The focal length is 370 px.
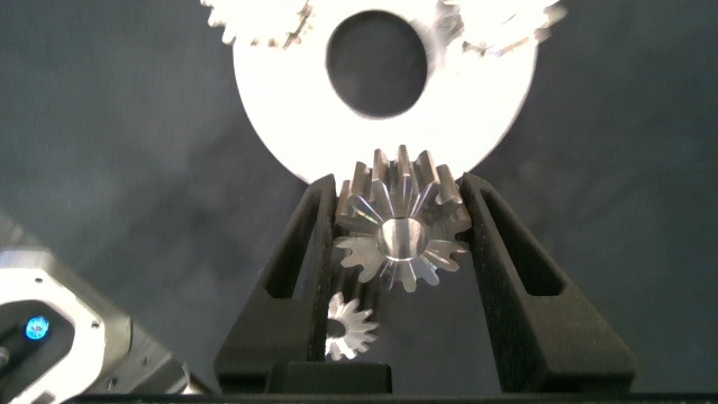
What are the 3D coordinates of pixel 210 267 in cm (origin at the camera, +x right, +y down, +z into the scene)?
(-9.8, 4.3, 24.1)

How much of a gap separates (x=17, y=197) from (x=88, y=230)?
0.05 meters

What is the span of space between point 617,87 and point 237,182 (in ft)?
0.66

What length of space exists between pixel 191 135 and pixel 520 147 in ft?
0.58

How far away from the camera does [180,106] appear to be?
0.20m

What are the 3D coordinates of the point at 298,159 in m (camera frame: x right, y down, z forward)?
(-0.033, -0.023, 0.197)

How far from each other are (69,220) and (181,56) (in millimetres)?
141

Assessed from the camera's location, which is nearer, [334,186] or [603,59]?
[334,186]

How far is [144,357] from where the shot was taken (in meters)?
0.37

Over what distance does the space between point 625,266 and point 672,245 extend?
0.082ft

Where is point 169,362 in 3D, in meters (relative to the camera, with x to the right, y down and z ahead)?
(-0.193, 0.164, 0.370)

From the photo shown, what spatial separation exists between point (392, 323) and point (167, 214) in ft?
0.52

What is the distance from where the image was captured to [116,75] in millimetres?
196

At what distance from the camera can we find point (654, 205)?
0.617ft

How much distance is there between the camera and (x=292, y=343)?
0.07m

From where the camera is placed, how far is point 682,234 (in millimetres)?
193

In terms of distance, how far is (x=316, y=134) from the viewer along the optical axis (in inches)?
7.53

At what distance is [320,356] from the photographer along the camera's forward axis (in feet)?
0.26

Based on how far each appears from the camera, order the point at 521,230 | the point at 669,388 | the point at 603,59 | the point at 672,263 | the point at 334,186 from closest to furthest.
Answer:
the point at 521,230
the point at 334,186
the point at 603,59
the point at 672,263
the point at 669,388

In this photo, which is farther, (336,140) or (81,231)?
(81,231)

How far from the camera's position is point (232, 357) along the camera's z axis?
0.214 ft

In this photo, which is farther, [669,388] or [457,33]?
[669,388]

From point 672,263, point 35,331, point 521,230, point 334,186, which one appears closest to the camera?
point 521,230
